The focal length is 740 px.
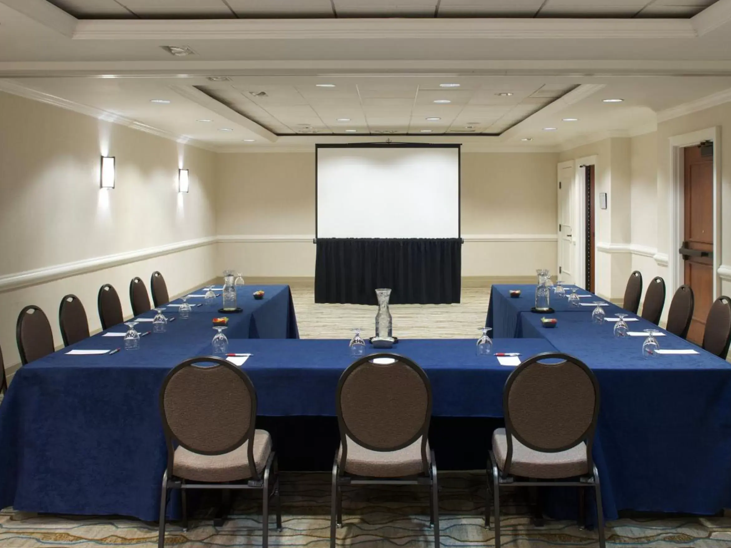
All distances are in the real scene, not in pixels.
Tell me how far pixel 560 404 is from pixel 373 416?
0.77m

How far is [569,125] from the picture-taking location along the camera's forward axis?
10.1 metres

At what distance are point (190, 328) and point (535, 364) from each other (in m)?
2.78

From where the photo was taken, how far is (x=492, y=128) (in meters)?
11.8

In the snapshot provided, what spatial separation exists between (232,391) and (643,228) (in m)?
8.24

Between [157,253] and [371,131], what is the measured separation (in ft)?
13.1

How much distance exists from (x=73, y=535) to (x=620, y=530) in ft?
8.36

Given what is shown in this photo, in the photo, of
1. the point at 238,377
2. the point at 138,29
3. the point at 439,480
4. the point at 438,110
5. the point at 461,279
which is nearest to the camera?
the point at 238,377

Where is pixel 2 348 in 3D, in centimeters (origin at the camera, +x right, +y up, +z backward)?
(-315, -64, -649)

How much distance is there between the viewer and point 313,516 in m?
3.65

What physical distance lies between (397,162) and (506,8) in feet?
24.5

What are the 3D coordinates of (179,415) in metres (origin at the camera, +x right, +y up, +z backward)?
(-0.77, -0.59, -3.08)

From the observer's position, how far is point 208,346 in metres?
4.34

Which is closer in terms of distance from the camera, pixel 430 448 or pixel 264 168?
pixel 430 448

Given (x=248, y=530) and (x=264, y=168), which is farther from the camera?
(x=264, y=168)

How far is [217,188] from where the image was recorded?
14296 mm

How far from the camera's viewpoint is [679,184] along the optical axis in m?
8.23

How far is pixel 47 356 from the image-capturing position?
3.96 m

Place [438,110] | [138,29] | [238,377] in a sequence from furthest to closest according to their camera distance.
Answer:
[438,110], [138,29], [238,377]

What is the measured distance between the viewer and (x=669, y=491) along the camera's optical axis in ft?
11.2

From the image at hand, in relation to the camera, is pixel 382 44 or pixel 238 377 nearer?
pixel 238 377

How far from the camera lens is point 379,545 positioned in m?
3.31

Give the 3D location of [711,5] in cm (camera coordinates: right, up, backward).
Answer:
(209, 162, -444)
